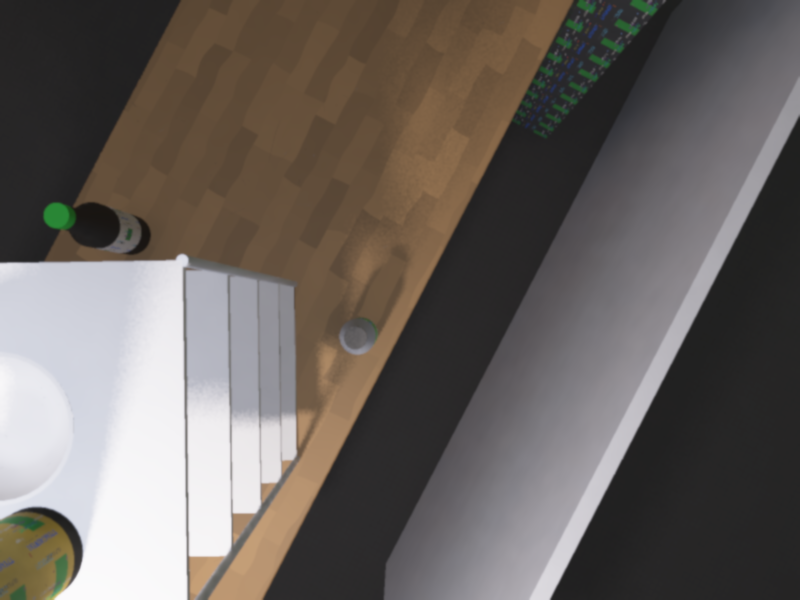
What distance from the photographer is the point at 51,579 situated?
1.534 feet

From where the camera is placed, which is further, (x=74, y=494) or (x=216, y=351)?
(x=216, y=351)

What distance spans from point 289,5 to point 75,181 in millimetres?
1093

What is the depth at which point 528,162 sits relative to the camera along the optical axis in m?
1.891

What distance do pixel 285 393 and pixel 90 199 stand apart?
417 millimetres

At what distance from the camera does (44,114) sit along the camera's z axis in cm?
189.4

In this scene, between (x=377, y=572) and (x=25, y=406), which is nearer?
(x=25, y=406)

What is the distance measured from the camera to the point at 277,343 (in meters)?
0.920

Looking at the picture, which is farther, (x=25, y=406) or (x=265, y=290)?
(x=265, y=290)

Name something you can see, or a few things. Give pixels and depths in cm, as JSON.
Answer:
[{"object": "bottle", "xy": [100, 227], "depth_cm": 90.5}]

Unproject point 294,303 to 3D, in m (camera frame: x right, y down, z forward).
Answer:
(-0.159, 0.005, 1.058)

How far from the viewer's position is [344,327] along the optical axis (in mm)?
952

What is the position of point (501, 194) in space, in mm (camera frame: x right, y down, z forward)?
(273, -284, 1890)

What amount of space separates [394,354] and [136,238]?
0.977 metres

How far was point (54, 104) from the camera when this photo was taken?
6.214 ft

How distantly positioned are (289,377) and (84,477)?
54.2 cm

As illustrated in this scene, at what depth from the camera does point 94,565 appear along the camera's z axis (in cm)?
51.5

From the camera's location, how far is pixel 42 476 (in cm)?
49.7
